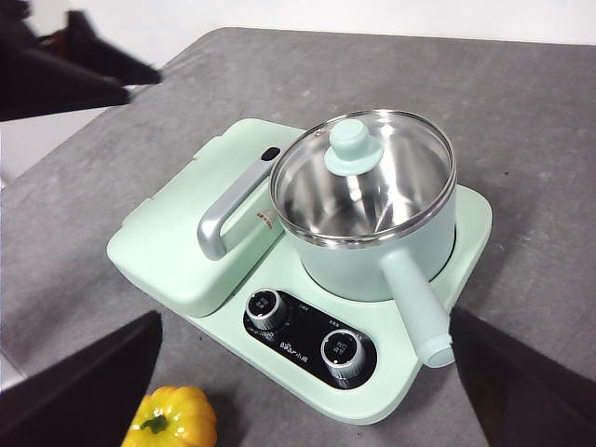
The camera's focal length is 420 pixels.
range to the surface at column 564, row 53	62 cm.
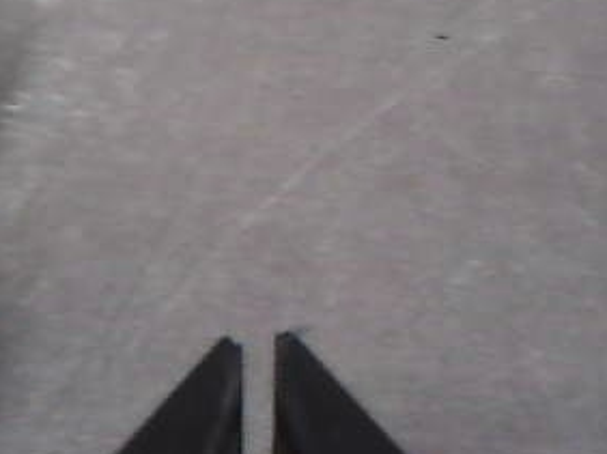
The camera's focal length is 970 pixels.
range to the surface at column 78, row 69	40 cm.
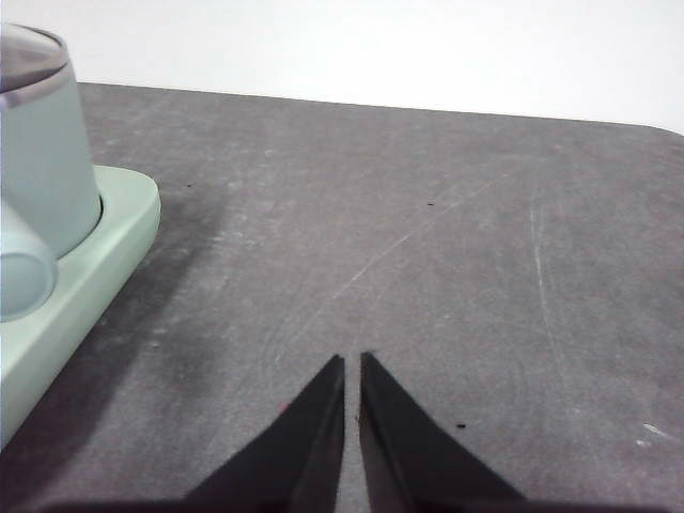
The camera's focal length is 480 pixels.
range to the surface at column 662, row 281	37 cm.
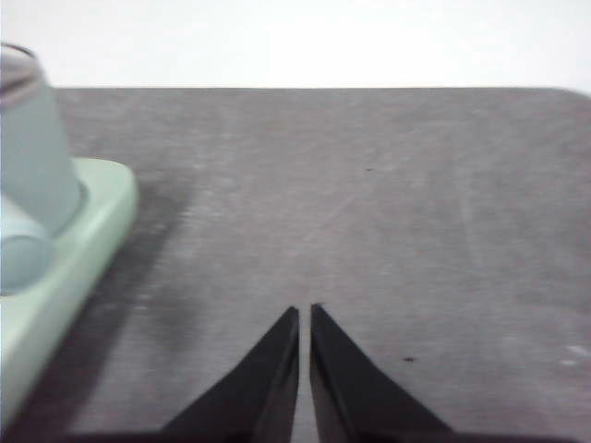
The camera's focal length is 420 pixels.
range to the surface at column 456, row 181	42 cm.
